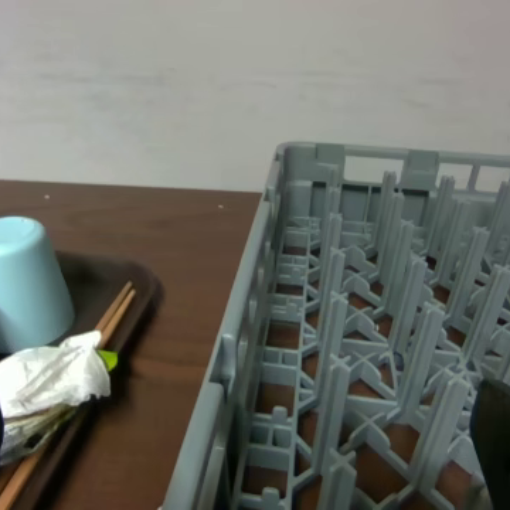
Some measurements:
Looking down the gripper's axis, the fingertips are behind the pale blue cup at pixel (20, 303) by 0.211 metres.
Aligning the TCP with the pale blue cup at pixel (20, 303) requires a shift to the left.
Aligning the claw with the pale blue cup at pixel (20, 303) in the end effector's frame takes 0.158 metres to the left and 0.099 metres down.
